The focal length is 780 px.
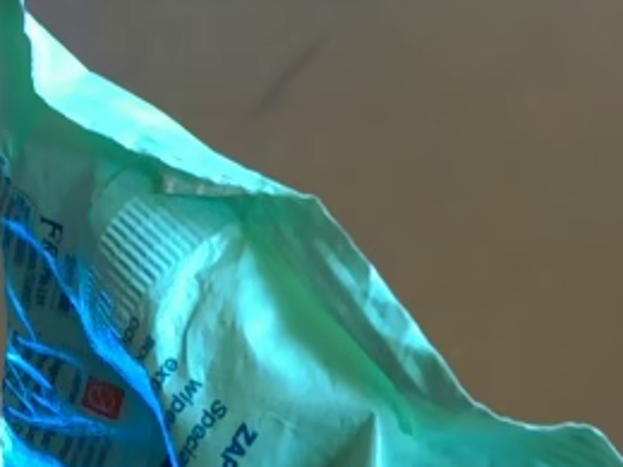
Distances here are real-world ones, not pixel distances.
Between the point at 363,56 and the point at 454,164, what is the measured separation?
7.4 cm

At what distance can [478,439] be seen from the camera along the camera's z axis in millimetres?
74

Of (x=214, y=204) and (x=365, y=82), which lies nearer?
(x=214, y=204)

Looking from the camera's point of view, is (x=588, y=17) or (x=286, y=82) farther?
(x=588, y=17)

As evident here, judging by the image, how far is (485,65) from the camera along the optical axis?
0.280 meters

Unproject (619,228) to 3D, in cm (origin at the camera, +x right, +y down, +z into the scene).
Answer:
(14.9, -0.3, 39.1)

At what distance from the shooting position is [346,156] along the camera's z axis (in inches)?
11.20

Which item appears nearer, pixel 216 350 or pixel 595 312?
pixel 216 350

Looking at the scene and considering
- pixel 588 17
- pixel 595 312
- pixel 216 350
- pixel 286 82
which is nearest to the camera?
pixel 216 350

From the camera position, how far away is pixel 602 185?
1.184 ft

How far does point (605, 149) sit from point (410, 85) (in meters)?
0.116

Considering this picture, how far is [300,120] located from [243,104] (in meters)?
0.024

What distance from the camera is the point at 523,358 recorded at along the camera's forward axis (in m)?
0.449

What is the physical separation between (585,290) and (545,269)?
4.4 cm

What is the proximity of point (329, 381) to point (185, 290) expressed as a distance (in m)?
0.016

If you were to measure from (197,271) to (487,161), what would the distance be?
0.840ft

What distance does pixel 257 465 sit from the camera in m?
0.070

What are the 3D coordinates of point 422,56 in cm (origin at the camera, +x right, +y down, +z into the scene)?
(3.7, -6.0, 26.5)

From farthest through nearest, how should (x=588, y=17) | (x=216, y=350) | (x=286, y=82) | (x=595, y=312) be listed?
(x=595, y=312), (x=588, y=17), (x=286, y=82), (x=216, y=350)

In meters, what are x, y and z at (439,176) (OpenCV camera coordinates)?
(0.050, -0.023, 0.313)

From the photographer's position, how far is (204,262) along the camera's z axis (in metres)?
0.077

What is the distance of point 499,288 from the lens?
0.389 meters

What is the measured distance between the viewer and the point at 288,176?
0.918ft
